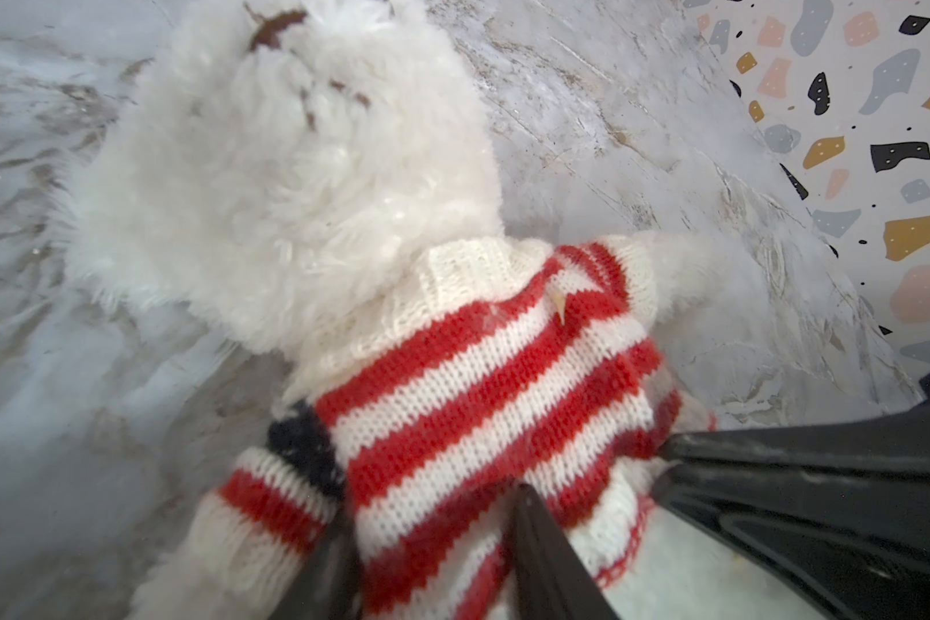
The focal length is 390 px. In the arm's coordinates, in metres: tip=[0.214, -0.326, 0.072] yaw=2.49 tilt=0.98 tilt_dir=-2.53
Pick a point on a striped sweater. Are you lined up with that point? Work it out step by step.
Striped sweater: at (464, 408)
Going straight down, the gripper lands at: (437, 517)
Error right in the picture ≈ -0.003 m
Error up in the picture ≈ 0.020 m
Picture right, in the arm's axes = (cos(yaw), sin(yaw)) = (cos(2.49), sin(2.49)) = (-0.795, 0.606)
Picture up, in the arm's axes = (-sin(yaw), cos(yaw)) = (-0.606, -0.795)
Move = error right × picture right + error up × picture up = -0.003 × (-0.795, 0.606) + 0.020 × (-0.606, -0.795) = (-0.010, -0.018) m
New position = tip + move = (0.214, -0.326) + (-0.010, -0.018) = (0.204, -0.344) m
Length of the move = √((-0.010)² + (-0.018)²) = 0.021 m
Lined up (within 0.02 m)? 0.021 ≥ 0.02, so no
